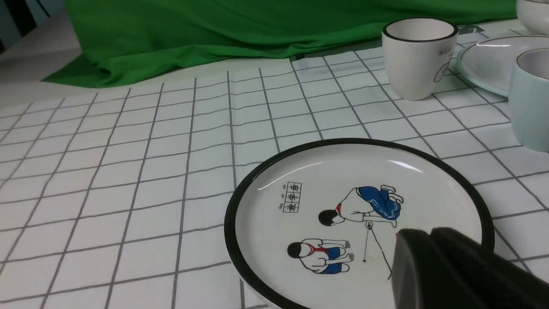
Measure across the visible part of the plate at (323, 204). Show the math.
Real size ≈ 18.7 cm
Edge pixels: (224, 223), (492, 223)
Size in the image = 492 - 224 = 268 px
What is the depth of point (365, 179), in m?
0.34
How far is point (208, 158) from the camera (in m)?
0.40
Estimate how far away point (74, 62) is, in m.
0.64
